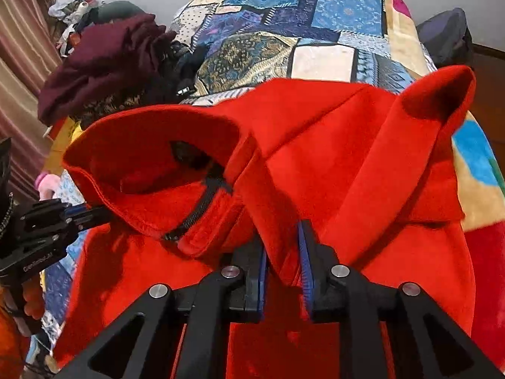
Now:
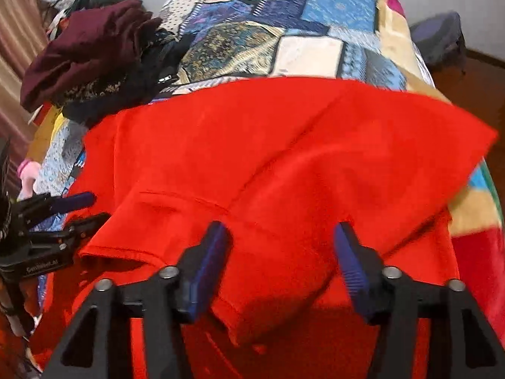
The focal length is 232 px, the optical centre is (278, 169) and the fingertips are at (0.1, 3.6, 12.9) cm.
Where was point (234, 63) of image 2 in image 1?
[251, 74]
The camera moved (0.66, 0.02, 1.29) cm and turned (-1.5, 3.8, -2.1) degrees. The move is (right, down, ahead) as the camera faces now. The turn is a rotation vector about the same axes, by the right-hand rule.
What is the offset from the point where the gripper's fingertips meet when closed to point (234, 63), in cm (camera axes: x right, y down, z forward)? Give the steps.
Match in image 1: (251, 74)
Lens distortion: too large to triangulate
Depth by eye ≈ 30.1 cm
Right of the camera ≈ -6.3 cm
Down from the camera ≈ -15.2 cm
From the fingertips = (right, down, depth) − fingertips = (-6.3, -15.2, 30.1) − (0.1, 3.6, 12.9) = (-6.4, -18.8, 17.2) cm
Between the fingers? no
